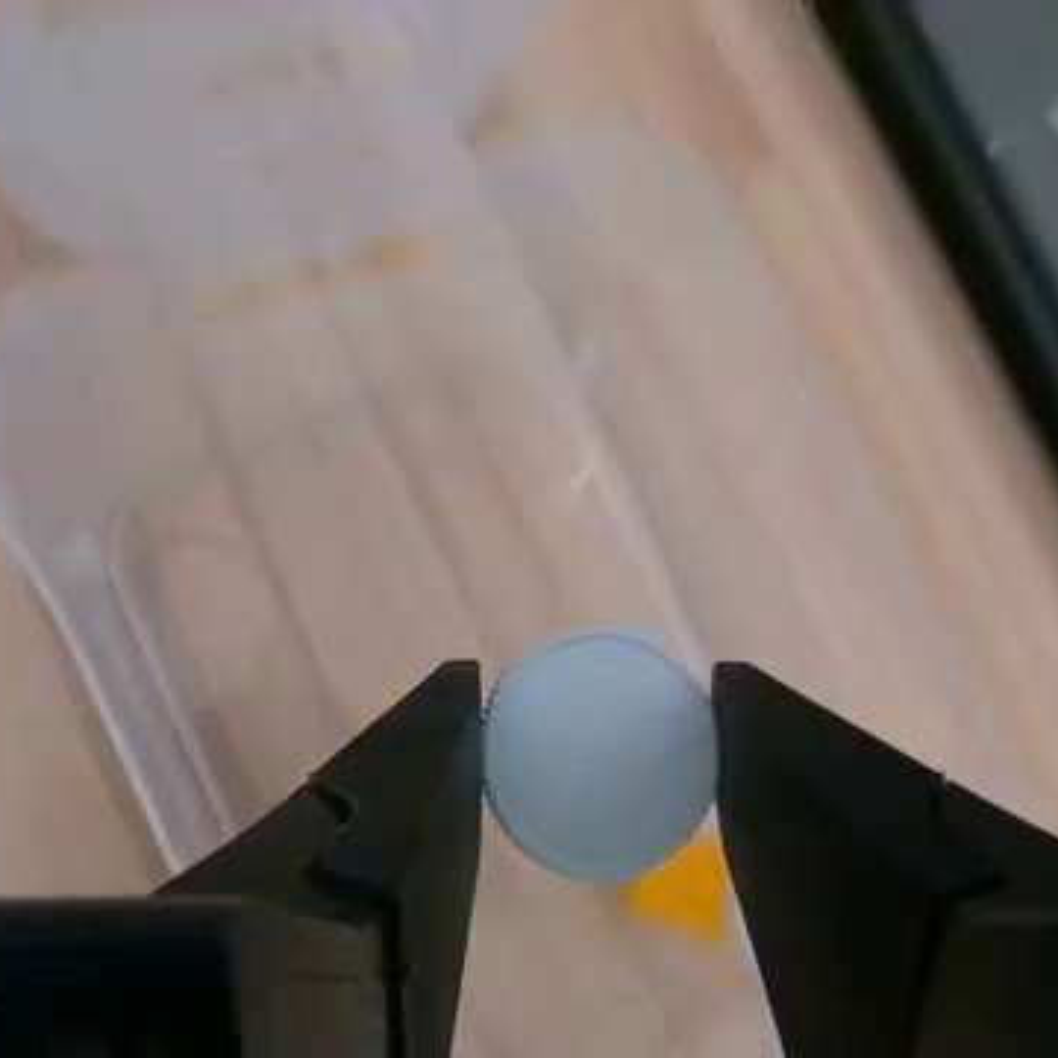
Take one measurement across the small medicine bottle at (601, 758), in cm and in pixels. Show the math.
Physical span ≈ 2.7 cm
Endpoints: (601, 633), (601, 880)
Apparent span = 880 − 633 = 247 px
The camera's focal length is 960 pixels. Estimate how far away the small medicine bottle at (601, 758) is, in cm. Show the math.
Depth = focal length × physical span / apparent span = 960 × 2.7 / 247 = 10.5 cm
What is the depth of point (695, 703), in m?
0.11
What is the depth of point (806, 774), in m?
0.08
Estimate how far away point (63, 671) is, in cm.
21.0
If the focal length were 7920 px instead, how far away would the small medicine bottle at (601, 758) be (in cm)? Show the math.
Depth = focal length × physical span / apparent span = 7920 × 2.7 / 247 = 86.6 cm
